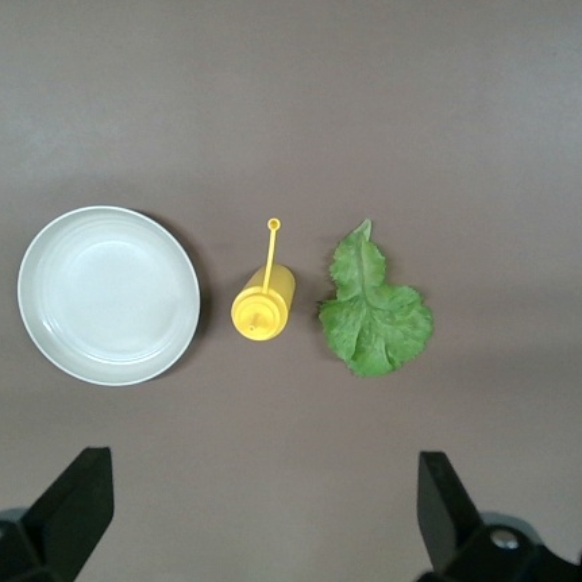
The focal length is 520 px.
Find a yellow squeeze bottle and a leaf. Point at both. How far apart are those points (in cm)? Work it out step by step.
Yellow squeeze bottle: at (261, 308), depth ~ 43.1 cm
Leaf: at (377, 324), depth ~ 57.4 cm
Offset across the image ~ 11.9 cm
Depth offset = 57.4 - 43.1 = 14.3 cm
Straight-line distance = sqrt(offset across the image**2 + depth offset**2) = sqrt(11.9**2 + 14.3**2) = 18.6 cm
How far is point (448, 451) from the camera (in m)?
0.610
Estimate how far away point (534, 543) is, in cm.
10.4
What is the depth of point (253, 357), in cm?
59.7
